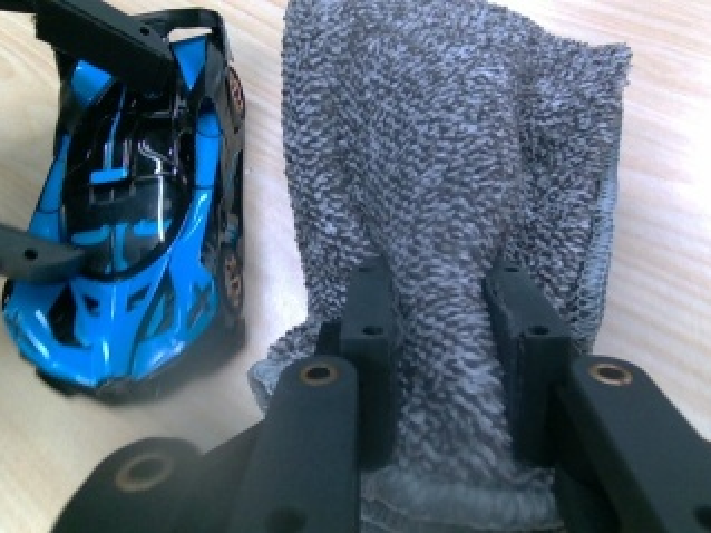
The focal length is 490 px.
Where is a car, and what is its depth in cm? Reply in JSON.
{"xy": [141, 195], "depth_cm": 15.5}
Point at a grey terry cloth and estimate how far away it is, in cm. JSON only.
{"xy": [453, 108], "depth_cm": 8.6}
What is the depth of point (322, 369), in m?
0.06
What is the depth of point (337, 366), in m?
0.06
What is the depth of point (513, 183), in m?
0.08
